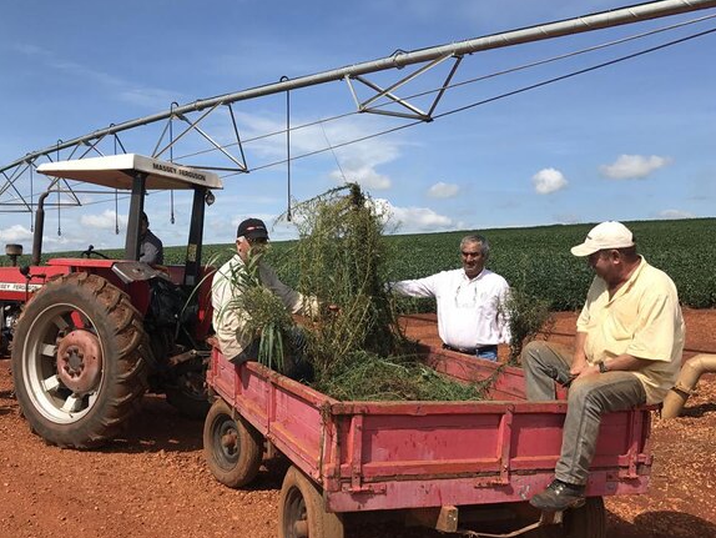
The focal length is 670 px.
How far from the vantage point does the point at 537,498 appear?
3.01 meters

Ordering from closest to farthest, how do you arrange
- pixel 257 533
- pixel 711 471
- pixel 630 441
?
pixel 630 441 < pixel 257 533 < pixel 711 471

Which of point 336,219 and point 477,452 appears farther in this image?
point 336,219

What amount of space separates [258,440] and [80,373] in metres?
1.67

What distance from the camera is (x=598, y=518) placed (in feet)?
11.2

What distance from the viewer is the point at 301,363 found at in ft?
13.3

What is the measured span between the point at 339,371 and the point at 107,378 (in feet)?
6.17

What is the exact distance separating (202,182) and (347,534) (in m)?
3.41

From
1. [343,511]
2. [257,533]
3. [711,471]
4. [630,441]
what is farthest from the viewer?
[711,471]

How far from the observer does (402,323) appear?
15.7ft

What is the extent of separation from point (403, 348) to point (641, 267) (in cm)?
183

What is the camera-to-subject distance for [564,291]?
1620cm

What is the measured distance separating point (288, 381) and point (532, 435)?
117 centimetres

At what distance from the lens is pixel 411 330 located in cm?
1339

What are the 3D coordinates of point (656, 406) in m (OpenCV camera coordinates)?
(1.46, 0.67, 3.34)

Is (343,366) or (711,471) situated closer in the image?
(343,366)

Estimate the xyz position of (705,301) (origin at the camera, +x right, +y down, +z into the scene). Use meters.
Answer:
(8.05, 0.76, 16.01)

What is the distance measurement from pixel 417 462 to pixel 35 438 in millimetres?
3889

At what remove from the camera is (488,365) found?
4416 mm

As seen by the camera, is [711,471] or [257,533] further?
[711,471]

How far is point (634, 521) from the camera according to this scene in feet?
14.1

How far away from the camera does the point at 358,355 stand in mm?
4153

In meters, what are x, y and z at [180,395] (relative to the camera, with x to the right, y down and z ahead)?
(-1.59, 1.13, 5.92)
